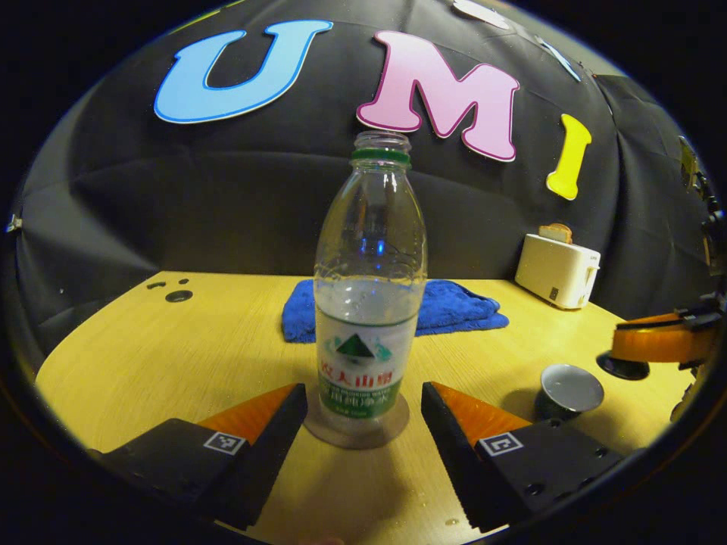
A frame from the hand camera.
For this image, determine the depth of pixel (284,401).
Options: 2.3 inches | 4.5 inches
4.5 inches
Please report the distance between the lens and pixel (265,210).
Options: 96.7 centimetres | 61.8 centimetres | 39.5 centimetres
39.5 centimetres
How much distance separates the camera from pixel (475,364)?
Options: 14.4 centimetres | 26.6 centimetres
26.6 centimetres
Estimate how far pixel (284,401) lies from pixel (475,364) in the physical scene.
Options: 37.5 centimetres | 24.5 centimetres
24.5 centimetres
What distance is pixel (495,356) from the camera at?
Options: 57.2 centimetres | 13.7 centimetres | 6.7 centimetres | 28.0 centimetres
28.0 centimetres
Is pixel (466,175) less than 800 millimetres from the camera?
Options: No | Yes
Yes
